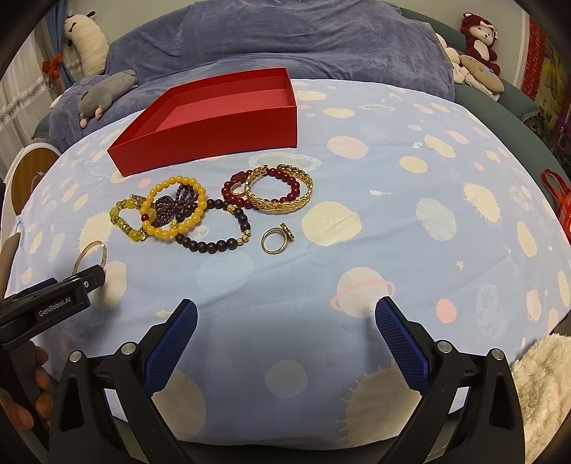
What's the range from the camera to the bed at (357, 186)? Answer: 19.3cm
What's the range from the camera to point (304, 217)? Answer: 17.5cm
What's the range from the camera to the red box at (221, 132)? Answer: 20.8cm
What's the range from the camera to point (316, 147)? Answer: 23.1cm
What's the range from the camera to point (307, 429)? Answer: 9.0cm
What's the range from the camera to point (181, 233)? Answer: 16.5cm
